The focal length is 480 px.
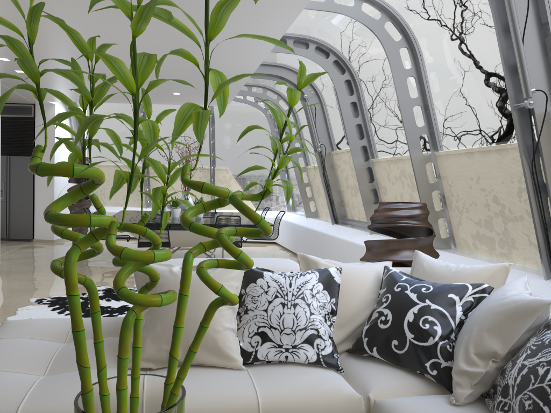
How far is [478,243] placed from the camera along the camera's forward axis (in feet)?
15.0

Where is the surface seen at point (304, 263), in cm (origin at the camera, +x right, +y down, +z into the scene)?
(17, 32, 271)

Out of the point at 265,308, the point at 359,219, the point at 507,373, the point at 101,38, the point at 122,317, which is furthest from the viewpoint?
the point at 359,219

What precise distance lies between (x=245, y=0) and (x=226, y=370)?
3094 mm

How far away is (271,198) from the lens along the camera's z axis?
11.4 metres

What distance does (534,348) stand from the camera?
5.59 feet

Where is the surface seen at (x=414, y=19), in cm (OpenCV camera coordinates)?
(132, -178, 454)

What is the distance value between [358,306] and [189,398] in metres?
1.02

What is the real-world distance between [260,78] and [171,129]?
400 cm

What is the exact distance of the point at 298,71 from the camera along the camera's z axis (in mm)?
822

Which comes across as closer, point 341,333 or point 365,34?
point 341,333

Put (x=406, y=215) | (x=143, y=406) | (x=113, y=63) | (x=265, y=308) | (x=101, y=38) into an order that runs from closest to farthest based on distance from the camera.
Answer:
(x=113, y=63) → (x=143, y=406) → (x=265, y=308) → (x=406, y=215) → (x=101, y=38)

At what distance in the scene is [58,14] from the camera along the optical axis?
4.52 m

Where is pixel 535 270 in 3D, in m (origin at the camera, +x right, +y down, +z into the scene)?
(2.05, 0.51, 3.78)

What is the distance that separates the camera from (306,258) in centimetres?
271

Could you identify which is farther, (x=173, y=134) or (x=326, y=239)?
(x=326, y=239)

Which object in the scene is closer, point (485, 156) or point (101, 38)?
point (485, 156)

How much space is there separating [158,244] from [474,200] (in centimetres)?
400

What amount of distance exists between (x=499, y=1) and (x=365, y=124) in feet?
10.2

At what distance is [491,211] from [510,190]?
0.37 m

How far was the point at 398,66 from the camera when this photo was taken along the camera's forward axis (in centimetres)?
476

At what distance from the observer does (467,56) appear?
4.08 m

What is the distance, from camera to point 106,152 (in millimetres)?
11140
